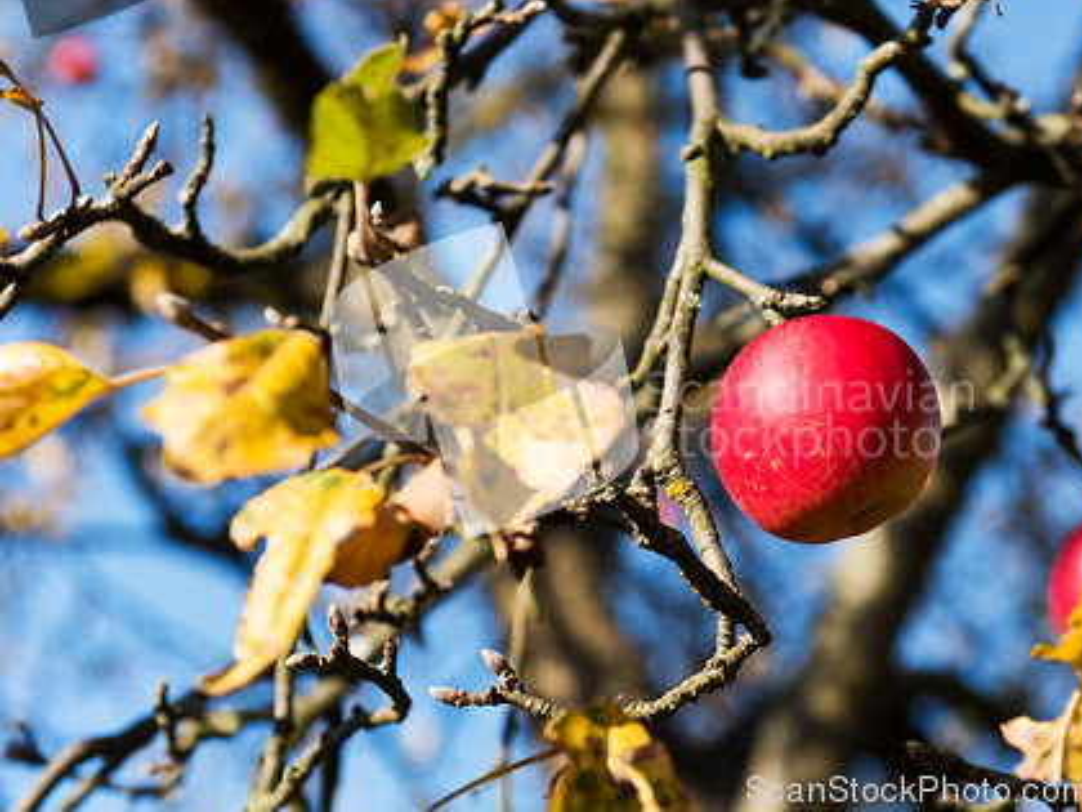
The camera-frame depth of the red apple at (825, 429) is 41.2 cm.
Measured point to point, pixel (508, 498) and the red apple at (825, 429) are 10.0 cm apart.
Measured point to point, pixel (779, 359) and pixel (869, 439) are 3.6 cm apart.
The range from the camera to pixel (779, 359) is 41.5 cm.
